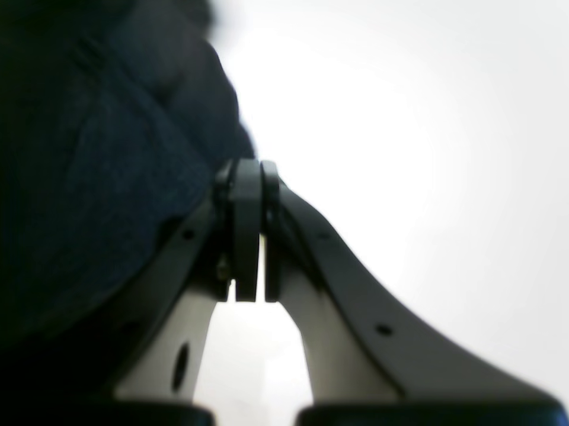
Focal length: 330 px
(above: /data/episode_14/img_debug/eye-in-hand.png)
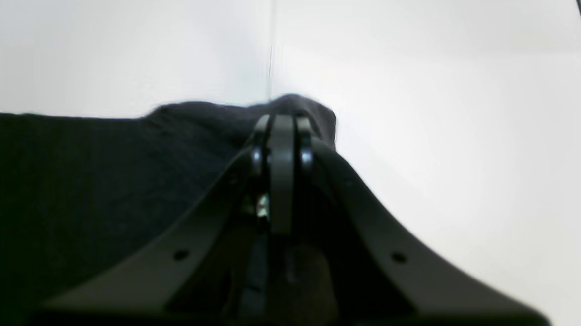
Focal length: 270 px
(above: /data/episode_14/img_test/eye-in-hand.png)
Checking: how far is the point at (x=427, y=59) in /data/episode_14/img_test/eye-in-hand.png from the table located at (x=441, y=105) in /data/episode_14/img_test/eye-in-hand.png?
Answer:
45 mm
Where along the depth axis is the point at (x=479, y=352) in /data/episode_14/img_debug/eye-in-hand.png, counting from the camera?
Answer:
243 mm
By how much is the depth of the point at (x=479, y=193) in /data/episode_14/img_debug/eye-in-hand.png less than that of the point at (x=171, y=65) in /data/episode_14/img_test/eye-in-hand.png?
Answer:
42 mm
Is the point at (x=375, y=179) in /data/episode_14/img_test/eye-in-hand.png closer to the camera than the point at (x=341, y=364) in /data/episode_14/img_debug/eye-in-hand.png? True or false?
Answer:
false
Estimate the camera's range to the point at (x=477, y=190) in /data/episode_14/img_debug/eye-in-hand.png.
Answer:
222 mm
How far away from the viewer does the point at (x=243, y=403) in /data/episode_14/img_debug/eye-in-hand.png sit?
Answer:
207 mm
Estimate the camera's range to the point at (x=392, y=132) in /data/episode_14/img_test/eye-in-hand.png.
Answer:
234 mm
